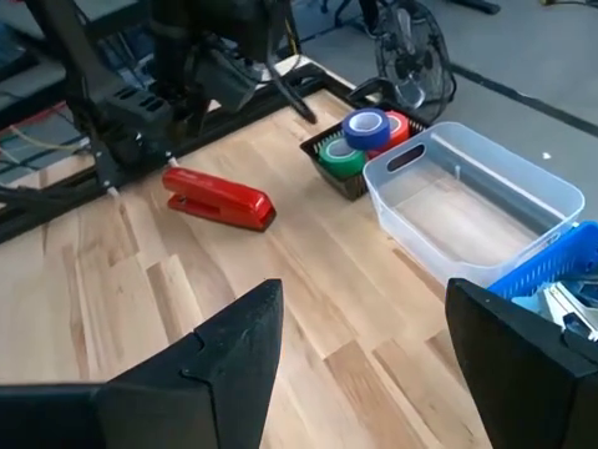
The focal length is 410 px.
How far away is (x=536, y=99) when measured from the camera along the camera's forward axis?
2.007 metres

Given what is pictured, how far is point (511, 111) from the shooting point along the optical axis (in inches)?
78.09

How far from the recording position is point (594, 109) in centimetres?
184.1

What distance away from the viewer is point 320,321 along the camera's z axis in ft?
1.405

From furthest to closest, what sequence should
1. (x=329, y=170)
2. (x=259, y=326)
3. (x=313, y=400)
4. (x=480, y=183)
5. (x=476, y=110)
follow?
(x=476, y=110), (x=329, y=170), (x=480, y=183), (x=313, y=400), (x=259, y=326)

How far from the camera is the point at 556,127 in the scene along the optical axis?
5.955ft

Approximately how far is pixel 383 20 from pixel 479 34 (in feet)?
3.817

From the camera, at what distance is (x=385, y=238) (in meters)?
0.484

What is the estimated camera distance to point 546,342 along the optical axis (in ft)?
0.216

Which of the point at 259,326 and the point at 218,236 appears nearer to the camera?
the point at 259,326

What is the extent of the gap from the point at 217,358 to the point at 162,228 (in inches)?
22.34

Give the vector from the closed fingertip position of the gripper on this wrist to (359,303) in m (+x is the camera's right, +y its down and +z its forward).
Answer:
(0.046, 0.067, 0.322)

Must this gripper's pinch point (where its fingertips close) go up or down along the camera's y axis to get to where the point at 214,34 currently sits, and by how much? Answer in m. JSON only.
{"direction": "up", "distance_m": 0.202}

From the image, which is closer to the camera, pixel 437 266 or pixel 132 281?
pixel 437 266

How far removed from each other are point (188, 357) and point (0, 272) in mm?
700

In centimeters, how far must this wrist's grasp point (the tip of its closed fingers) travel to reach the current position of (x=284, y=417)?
30.7

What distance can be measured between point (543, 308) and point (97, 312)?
49.9 cm

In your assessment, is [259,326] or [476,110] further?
[476,110]

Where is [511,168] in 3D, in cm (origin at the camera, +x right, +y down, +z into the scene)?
(23.5, -6.1, 42.5)

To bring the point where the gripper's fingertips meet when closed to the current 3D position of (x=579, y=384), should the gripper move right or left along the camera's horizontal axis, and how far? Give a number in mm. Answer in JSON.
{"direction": "right", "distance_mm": 21}

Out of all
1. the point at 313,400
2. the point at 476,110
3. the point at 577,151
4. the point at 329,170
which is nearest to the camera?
the point at 313,400

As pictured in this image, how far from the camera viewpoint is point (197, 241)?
1.850 ft

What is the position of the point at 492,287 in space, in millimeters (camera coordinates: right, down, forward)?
(171, 56, 340)

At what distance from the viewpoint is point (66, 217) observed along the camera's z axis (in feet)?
2.232

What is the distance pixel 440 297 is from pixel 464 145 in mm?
191

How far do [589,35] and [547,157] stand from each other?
1277 mm

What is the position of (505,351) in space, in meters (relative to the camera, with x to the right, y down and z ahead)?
(0.039, 0.024, 0.073)
